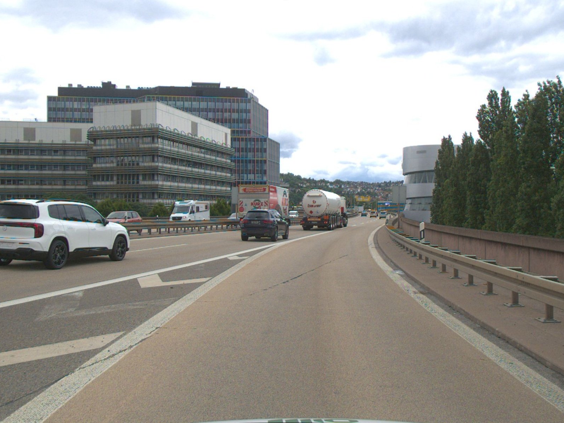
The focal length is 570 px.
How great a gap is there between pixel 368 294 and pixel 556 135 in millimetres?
39498

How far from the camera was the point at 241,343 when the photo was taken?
6.82 m

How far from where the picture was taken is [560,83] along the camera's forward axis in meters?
45.8

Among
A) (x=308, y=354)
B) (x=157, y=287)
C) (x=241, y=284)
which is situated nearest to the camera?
(x=308, y=354)

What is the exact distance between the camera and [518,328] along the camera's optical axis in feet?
25.3

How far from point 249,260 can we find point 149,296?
807cm

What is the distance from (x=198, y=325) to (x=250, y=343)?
4.01 ft

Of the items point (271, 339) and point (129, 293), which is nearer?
point (271, 339)

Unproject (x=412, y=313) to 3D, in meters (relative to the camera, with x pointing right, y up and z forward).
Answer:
(2.09, -1.57, 9.13)

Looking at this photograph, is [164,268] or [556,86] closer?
[164,268]

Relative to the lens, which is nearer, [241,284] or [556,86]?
[241,284]

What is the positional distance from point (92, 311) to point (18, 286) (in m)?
3.43

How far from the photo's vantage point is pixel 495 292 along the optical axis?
10.7 metres

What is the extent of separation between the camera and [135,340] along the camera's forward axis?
22.2 ft

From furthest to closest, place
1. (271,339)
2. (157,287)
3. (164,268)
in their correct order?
1. (164,268)
2. (157,287)
3. (271,339)

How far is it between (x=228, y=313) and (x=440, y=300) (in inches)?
165

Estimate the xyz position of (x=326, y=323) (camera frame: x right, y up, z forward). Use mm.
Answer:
(644, -1529, 8154)

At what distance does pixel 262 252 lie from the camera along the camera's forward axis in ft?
70.4

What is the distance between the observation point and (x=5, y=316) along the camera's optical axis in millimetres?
8178

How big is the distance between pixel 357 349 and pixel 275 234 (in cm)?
2298

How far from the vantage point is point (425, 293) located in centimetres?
1168

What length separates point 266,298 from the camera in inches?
413

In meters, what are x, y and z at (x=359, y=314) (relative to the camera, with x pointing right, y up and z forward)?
(1.24, -1.55, 9.05)
